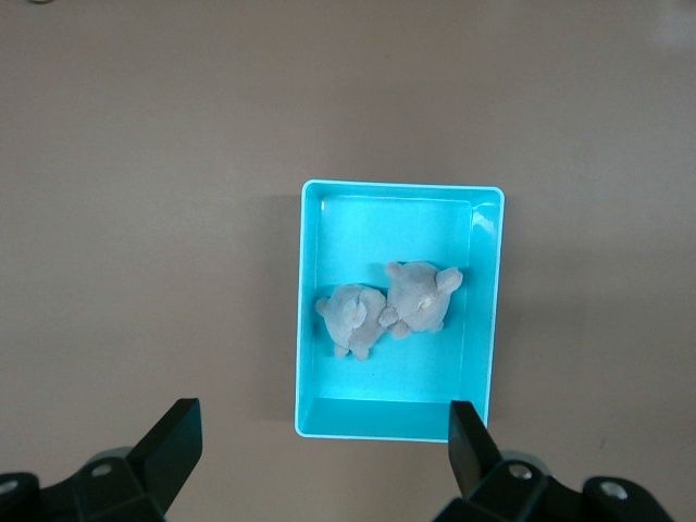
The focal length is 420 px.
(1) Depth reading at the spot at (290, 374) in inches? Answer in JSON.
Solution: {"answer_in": 25}
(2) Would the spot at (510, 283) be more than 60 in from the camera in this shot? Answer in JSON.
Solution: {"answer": false}
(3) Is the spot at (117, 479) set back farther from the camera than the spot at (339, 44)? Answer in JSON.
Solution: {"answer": false}
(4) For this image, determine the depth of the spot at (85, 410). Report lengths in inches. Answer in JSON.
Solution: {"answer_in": 25}
